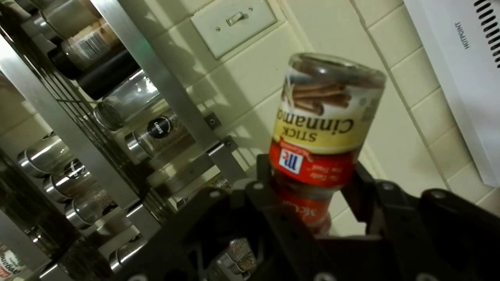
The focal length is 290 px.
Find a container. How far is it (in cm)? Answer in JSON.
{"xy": [68, 182], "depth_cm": 37.9}
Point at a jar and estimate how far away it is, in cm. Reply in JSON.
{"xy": [47, 154], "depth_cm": 37.4}
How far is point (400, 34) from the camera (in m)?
0.50
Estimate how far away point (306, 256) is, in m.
0.08
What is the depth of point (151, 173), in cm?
44.1
